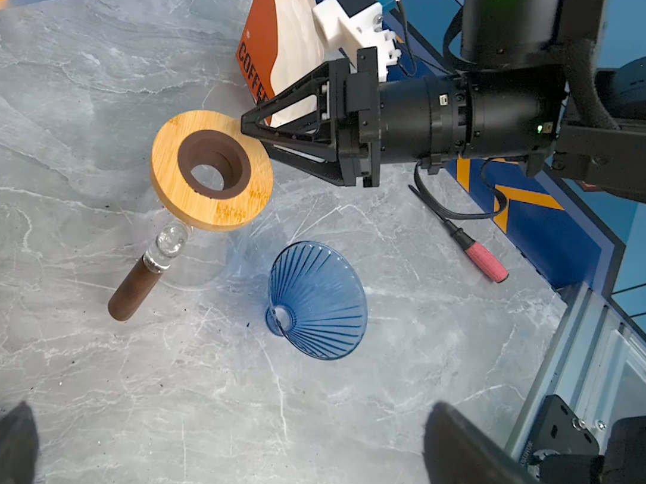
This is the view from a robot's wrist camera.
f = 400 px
Q1. For this image, determine the depth of the surface at (110, 165). Give it in mm.
A1. The surface at (110, 165) sits about 379 millimeters away.

Q2. From the camera's point of view, is the surface at (168, 424) or the surface at (468, 462) farther away?
A2. The surface at (168, 424).

Q3. Please report how much more distance separates the camera from the surface at (271, 316) than from the surface at (531, 33). Give it in mm.
A3. by 159 millimeters

